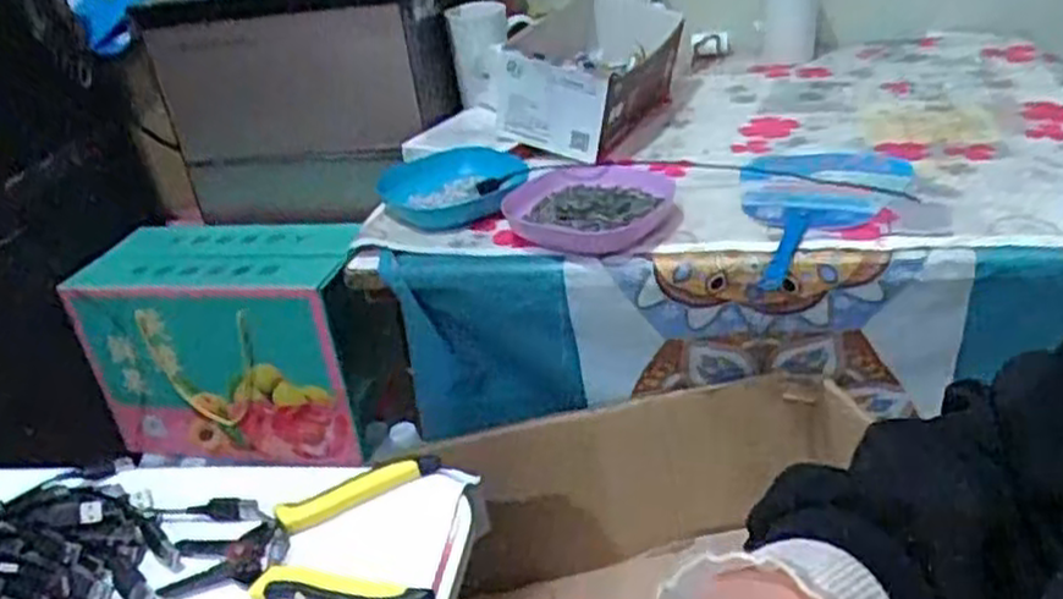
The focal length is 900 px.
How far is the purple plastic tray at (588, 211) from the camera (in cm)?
80.4
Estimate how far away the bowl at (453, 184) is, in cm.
87.6
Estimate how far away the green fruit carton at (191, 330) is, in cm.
107.9
